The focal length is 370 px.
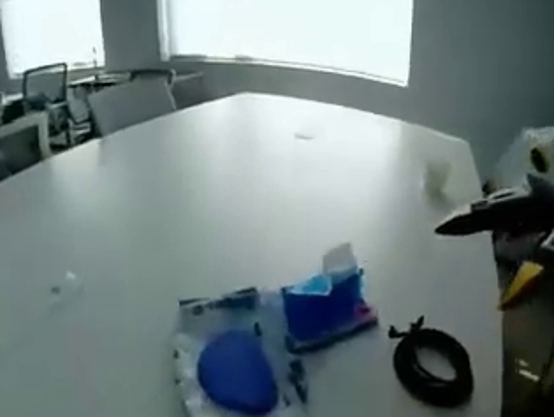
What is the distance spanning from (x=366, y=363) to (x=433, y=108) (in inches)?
82.20

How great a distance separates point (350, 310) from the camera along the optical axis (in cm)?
44.6

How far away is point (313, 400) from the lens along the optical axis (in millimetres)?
344

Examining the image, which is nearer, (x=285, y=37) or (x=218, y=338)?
(x=218, y=338)

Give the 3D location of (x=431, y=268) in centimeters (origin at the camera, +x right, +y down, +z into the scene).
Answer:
(24.8, 8.3, 55.4)

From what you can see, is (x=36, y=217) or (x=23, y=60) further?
(x=23, y=60)

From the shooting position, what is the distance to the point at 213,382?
13.30 inches

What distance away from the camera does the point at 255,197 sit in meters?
0.732

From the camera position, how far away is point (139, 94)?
1.454 meters

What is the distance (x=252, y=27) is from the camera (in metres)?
2.503

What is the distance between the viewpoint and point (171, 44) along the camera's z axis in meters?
2.851

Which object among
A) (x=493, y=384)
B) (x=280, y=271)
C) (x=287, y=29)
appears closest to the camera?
(x=493, y=384)

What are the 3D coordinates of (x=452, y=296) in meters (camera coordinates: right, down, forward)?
(0.263, 0.115, 0.498)

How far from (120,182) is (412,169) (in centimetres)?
71.3

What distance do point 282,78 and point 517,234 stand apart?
7.818 feet

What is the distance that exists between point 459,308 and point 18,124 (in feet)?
3.909

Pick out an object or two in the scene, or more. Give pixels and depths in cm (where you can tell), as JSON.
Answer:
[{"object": "tissue pack", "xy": [326, 305], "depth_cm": 42.8}, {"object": "cable", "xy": [435, 365]}, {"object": "bag", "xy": [201, 368], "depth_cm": 35.2}]

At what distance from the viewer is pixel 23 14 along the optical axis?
128.47 inches
